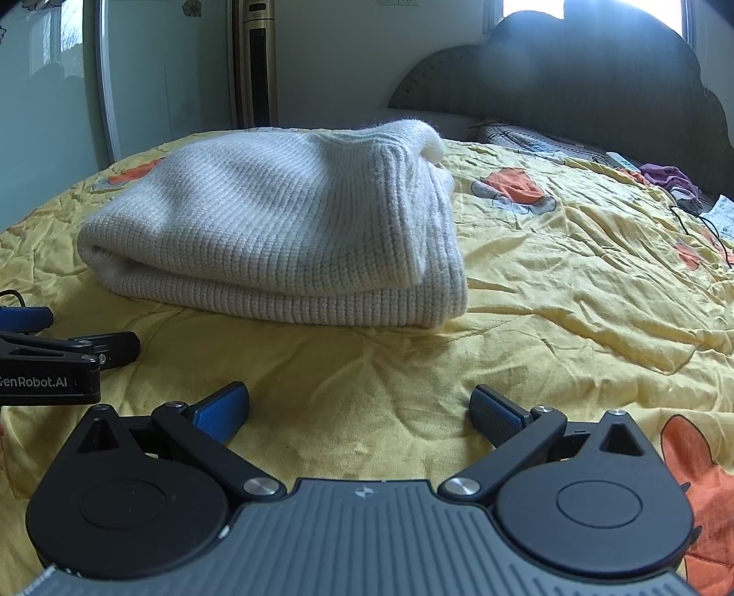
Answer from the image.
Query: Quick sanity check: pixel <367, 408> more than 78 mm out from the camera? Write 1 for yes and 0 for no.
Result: 1
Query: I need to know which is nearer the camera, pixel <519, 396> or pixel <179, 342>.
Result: pixel <519, 396>
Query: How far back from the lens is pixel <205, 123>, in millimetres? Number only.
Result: 1210
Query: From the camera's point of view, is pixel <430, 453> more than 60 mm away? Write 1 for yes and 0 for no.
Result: 1
